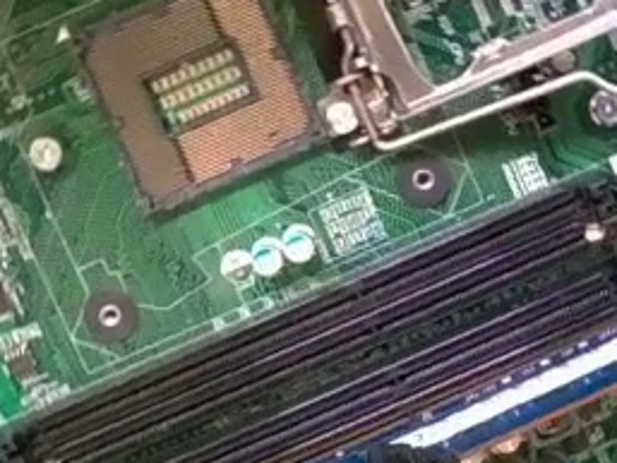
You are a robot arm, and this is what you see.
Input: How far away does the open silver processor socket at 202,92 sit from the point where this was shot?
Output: 8.1 in.
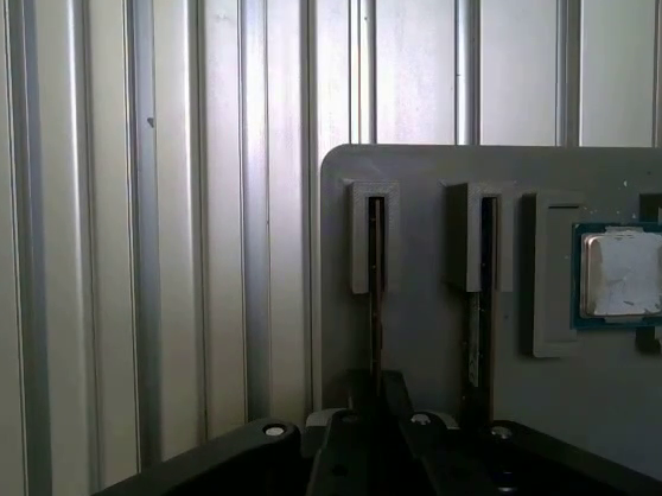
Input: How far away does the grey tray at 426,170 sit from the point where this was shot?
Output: 6.4 in.
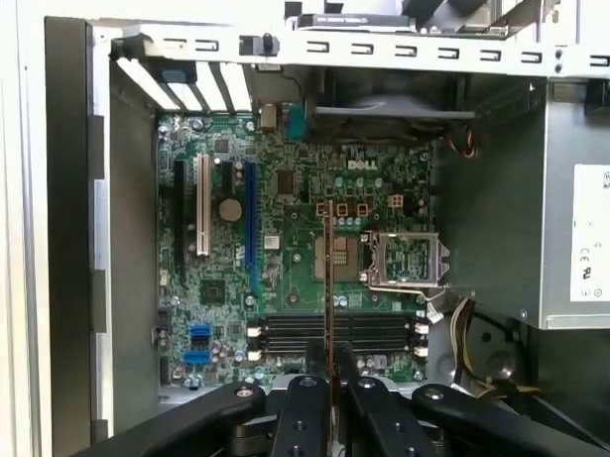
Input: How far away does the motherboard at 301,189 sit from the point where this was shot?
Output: 13.9 in.
